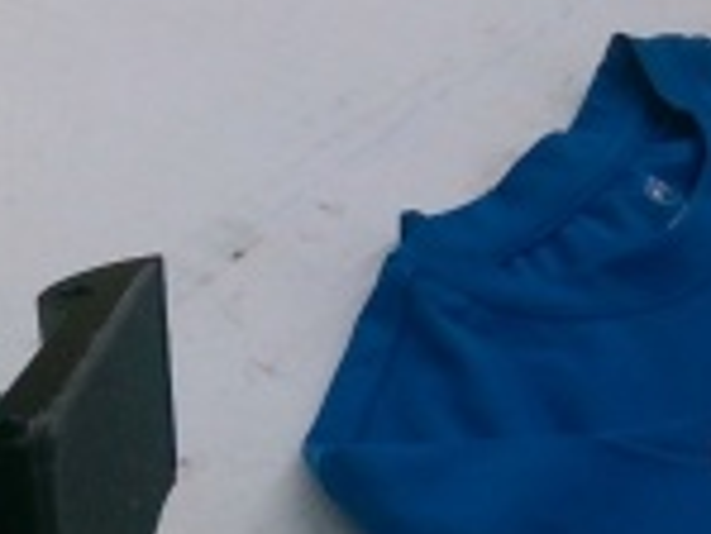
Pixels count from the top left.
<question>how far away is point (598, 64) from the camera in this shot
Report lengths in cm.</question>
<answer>Roughly 33.9 centimetres.</answer>
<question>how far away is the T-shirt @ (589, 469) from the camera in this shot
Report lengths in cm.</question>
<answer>Roughly 21.6 centimetres.</answer>
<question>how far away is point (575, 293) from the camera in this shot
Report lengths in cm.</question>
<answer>Roughly 26.0 centimetres.</answer>
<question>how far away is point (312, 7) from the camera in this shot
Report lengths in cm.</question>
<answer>Roughly 38.2 centimetres.</answer>
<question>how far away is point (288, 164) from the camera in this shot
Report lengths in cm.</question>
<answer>Roughly 30.4 centimetres.</answer>
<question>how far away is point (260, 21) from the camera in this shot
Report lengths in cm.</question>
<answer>Roughly 37.0 centimetres.</answer>
